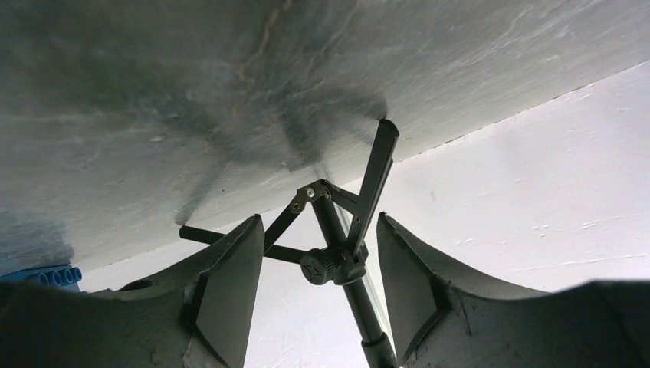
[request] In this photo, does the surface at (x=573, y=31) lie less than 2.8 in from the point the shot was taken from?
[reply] no
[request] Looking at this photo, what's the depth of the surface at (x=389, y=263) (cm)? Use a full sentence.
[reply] The surface at (x=389, y=263) appears at a camera distance of 11.8 cm.
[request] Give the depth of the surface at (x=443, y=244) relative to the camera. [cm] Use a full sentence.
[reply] In camera coordinates, the surface at (x=443, y=244) has a depth of 58.8 cm.
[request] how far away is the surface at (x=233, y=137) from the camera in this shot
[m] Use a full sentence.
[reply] Relative to the camera, the surface at (x=233, y=137) sits at a depth of 0.077 m.
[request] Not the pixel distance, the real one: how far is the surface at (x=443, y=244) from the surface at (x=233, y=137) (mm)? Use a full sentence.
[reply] The direct distance between the surface at (x=443, y=244) and the surface at (x=233, y=137) works out to 574 mm.
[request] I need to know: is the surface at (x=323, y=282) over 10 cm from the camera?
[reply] yes
